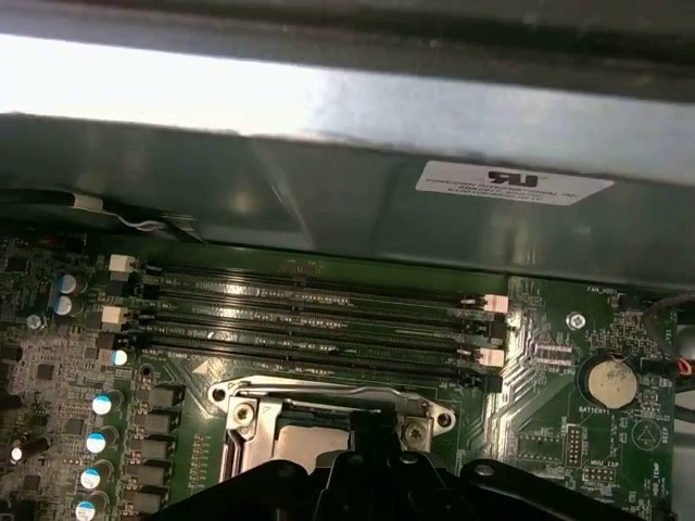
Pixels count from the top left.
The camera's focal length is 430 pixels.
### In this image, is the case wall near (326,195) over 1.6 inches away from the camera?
Yes

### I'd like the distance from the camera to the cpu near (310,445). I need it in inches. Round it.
7 inches

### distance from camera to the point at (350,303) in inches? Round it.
7 inches

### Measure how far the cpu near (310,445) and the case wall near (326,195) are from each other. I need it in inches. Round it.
4 inches

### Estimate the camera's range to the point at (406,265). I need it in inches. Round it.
7 inches

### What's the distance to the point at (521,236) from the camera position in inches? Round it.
4 inches

